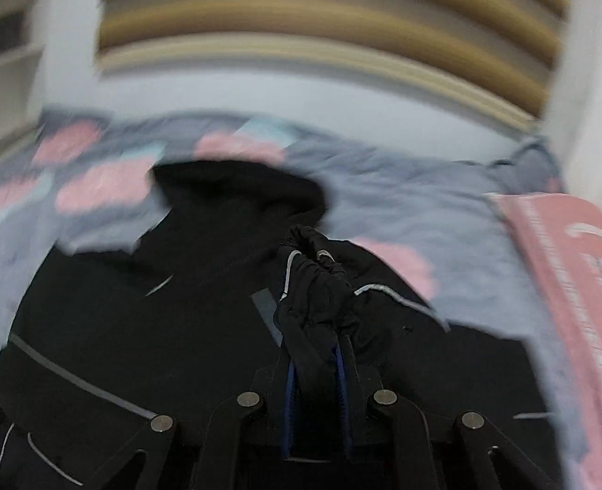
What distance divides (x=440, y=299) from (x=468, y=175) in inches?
19.56

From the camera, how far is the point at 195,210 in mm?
407

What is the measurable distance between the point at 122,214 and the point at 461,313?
0.576 metres

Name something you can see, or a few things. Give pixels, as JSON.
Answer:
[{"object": "jacket", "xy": [155, 315]}, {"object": "pink printed pillow", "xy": [597, 315]}]

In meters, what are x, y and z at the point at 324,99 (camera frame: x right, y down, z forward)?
(0.059, -0.406, 0.721)

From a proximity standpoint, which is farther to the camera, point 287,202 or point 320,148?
point 320,148

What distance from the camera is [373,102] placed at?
2.327ft

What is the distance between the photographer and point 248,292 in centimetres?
32.4

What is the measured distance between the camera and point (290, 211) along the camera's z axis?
43.7cm

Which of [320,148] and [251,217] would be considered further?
[320,148]

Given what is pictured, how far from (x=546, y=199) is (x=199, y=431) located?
0.790 metres

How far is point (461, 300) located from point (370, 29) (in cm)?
66.2

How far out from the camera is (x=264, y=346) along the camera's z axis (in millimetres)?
256

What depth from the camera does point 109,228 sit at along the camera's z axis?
40.5 centimetres

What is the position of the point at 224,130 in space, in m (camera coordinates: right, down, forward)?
(-0.205, -0.307, 0.706)

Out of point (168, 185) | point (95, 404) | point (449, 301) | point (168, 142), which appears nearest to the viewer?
point (95, 404)

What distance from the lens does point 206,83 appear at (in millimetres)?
703

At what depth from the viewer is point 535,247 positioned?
1.507 feet
